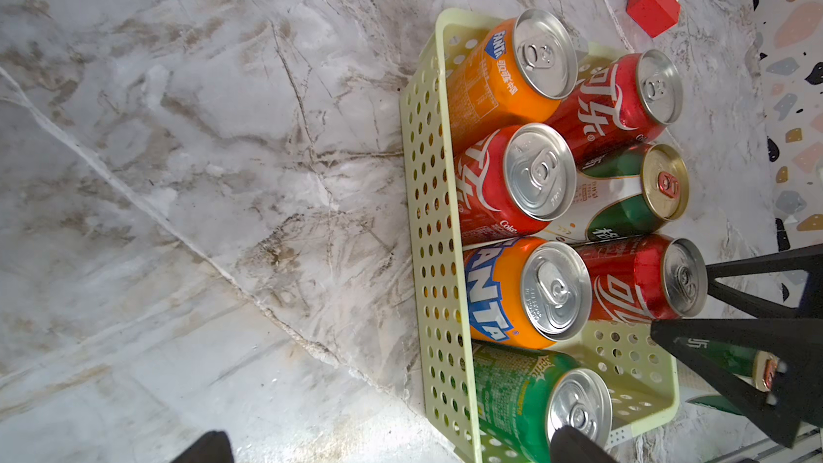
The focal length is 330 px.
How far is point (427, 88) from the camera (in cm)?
23.7
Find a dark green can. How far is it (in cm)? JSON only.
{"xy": [538, 391], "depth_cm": 18.9}
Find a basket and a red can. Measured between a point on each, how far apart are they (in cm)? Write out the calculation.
Basket: at (616, 349), depth ≈ 31.9 cm
Red can: at (619, 109), depth ≈ 24.7 cm
Gap across the image ≈ 19.2 cm
Depth gap = 31.9 - 24.7 = 7.2 cm
Straight-line distance = √(gap across the image² + depth gap²) = √(19.2² + 7.2²) = 20.5 cm
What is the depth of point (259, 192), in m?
0.245
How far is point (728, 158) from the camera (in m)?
0.503
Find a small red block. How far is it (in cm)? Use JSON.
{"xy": [652, 9], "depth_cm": 41.8}
